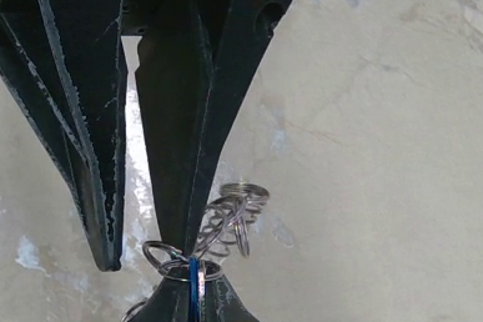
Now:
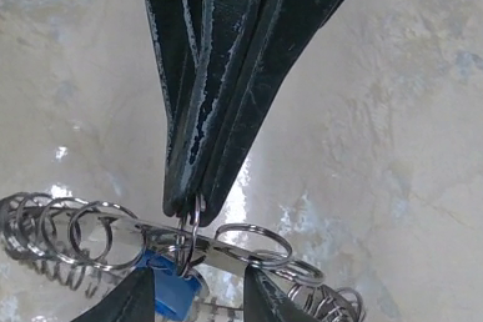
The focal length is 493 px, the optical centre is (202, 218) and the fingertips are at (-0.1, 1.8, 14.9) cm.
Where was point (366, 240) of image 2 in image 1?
[252, 176]
